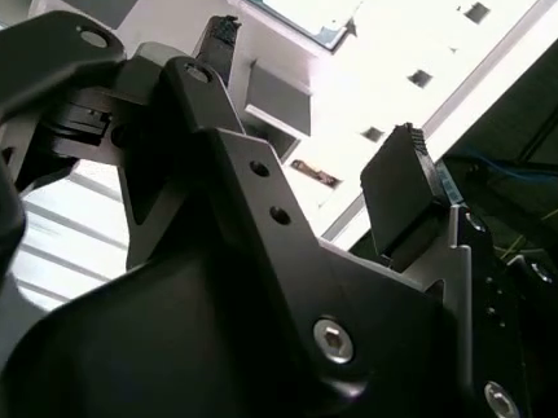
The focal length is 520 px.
Depth to point [427, 188], please. I need it in inches.
Around 5.3 inches.

Is the camera closer to point [434, 96] than to point [0, 198]? True or false?
False.

Point [153, 219] or point [242, 71], which one's closer?
Point [153, 219].

Hey, which is nearer the camera, point [438, 1] or point [357, 387]?
Point [357, 387].

In the actual world, point [357, 387] is how far from point [434, 96] (inches)?
Around 8.9 inches.

